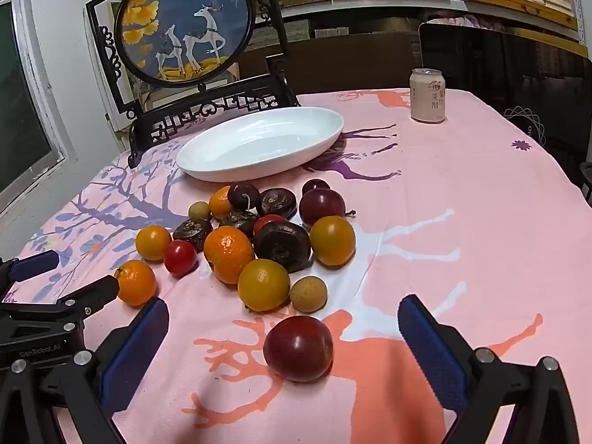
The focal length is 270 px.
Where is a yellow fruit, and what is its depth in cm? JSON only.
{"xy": [263, 286], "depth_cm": 17.7}
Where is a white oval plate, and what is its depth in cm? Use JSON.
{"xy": [255, 145], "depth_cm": 43.8}
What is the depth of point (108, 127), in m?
1.241
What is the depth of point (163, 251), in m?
0.249
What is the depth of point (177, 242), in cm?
23.3
